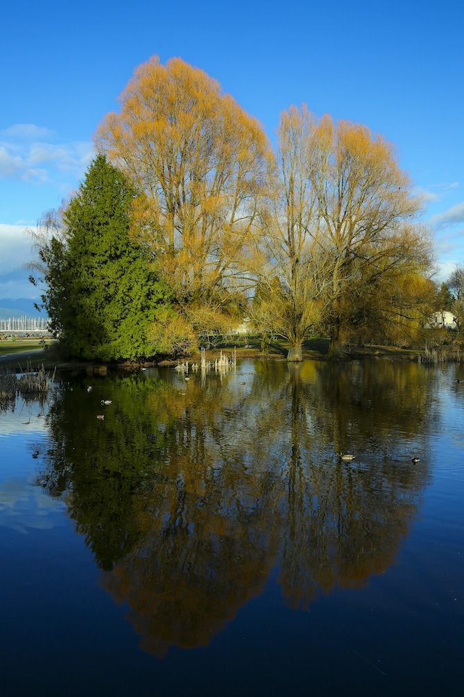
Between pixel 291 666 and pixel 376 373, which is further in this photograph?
pixel 376 373

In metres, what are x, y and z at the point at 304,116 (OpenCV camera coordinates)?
(4.51, -14.33, 33.66)

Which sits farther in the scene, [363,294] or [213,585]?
[363,294]

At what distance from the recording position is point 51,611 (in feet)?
16.1

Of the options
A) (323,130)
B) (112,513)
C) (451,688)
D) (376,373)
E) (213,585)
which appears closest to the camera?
(451,688)

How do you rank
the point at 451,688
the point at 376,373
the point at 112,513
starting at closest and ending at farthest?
the point at 451,688 → the point at 112,513 → the point at 376,373

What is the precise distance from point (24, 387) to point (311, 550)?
52.7 feet

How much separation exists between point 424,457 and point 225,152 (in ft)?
89.3

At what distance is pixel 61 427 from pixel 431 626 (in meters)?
10.4

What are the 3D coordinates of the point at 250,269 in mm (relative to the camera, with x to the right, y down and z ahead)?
(1125, -4912, 33906)

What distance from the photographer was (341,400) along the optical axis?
17.7m

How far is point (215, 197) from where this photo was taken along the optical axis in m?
32.0

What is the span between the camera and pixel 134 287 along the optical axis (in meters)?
29.2

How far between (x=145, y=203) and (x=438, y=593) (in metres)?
28.5

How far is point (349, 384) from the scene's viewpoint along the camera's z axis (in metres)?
22.7

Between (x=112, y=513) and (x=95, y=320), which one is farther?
(x=95, y=320)

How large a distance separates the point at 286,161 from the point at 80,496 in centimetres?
2997

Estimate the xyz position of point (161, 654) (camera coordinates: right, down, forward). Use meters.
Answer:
(-0.57, 2.44, 4.34)

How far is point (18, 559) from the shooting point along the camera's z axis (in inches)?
235

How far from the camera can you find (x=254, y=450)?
1073 centimetres

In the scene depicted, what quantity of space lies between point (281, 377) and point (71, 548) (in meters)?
19.9

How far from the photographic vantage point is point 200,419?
46.6ft

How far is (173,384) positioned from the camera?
73.4 feet
